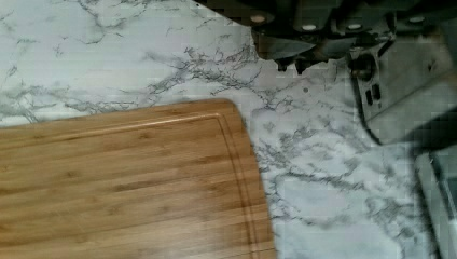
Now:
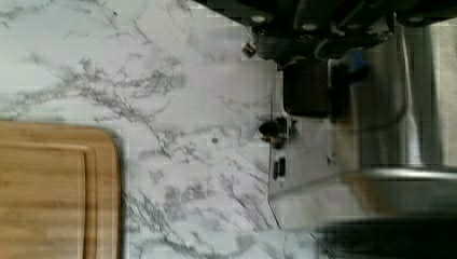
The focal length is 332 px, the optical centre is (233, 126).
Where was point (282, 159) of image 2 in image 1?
[375, 85]
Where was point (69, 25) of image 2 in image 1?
[167, 24]
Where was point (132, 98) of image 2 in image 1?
[232, 71]
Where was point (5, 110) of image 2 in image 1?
[144, 101]
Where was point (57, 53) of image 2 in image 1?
[166, 48]
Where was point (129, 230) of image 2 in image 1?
[262, 170]
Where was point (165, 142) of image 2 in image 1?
[268, 100]
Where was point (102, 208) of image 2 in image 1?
[242, 156]
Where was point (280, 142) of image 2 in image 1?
[370, 74]
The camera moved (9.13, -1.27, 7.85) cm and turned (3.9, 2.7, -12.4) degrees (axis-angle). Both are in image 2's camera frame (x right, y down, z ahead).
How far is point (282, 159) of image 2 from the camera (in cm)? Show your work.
Same point in image 1: (375, 85)
Lens distortion: small
Corrected for the turn = (375, 85) rotated by (-3.9, -2.7, 12.4) degrees = (359, 137)
Parallax in x = 359 − 282 = 77 px
Pixels from centre = 359 − 233 = 126 px
Depth = (focal length × move right − pixels from centre × move ahead) ÷ parallax = (332 × 9.13 − 126 × 7.85) ÷ 77 = (3031.16 − 989.1) ÷ 77 = 2042.06 ÷ 77 = 26.5 cm
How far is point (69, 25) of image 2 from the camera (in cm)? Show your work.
Same point in image 1: (167, 24)
Lens distortion: small
Corrected for the turn = (167, 24) rotated by (-3.9, -2.7, 12.4) degrees = (173, 34)
Parallax in x = 173 − 69 = 104 px
Pixels from centre = 173 − 233 = -60 px
Depth = (focal length × move right − pixels from centre × move ahead) ÷ parallax = (332 × 9.13 − (-60) × 7.85) ÷ 104 = (3031.16 − (-471)) ÷ 104 = 3502.16 ÷ 104 = 33.7 cm
